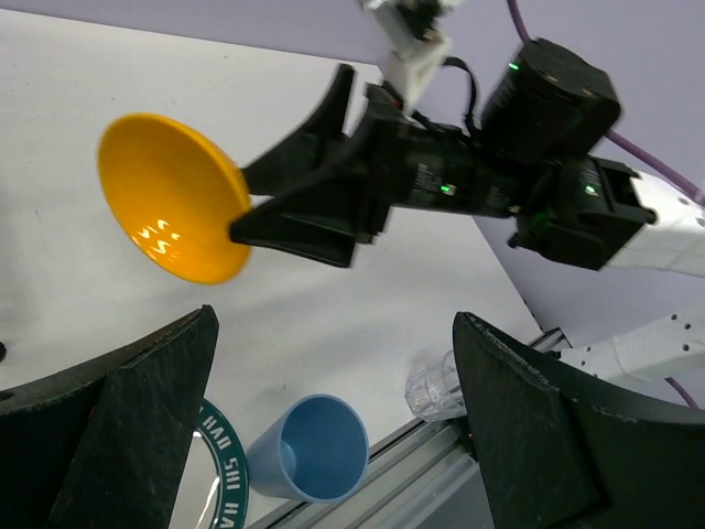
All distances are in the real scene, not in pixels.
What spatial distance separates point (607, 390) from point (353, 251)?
205mm

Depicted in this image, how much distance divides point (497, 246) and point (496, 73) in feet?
1.144

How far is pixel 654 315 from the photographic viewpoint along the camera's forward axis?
73.4cm

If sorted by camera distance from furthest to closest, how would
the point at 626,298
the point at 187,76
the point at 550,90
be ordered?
the point at 626,298, the point at 187,76, the point at 550,90

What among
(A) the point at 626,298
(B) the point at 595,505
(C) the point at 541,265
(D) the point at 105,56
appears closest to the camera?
(B) the point at 595,505

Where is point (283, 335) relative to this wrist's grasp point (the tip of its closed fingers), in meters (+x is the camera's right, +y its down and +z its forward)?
(-0.078, 0.068, 0.392)

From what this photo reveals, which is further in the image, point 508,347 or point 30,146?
point 30,146

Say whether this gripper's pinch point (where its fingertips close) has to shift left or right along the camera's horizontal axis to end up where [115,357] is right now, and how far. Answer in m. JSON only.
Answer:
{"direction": "left", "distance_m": 0.049}

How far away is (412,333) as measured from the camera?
0.657 m

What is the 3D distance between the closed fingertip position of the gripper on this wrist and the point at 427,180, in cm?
16.1

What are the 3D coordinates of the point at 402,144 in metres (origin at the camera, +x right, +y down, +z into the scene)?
(0.030, -0.070, 0.247)

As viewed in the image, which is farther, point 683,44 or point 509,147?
point 683,44

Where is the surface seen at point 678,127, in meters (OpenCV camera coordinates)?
(0.505, -0.216, 0.658)

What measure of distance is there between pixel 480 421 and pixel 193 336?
86mm

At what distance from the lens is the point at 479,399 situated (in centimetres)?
11.8

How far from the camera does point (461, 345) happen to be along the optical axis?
139 millimetres

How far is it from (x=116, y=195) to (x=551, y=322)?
82.5cm

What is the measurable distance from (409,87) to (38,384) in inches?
9.05

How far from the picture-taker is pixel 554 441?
0.075 metres

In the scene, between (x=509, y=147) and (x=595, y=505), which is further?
(x=509, y=147)

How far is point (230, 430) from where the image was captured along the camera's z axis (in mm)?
433

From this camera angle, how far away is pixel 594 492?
6.4 cm

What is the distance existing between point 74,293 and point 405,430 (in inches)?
16.69

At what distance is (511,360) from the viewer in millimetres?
97

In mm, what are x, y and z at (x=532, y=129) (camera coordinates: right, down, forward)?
(107, -81, 253)

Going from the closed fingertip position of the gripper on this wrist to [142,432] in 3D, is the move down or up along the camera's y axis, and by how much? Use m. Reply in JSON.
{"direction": "down", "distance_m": 0.020}

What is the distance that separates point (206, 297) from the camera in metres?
0.512
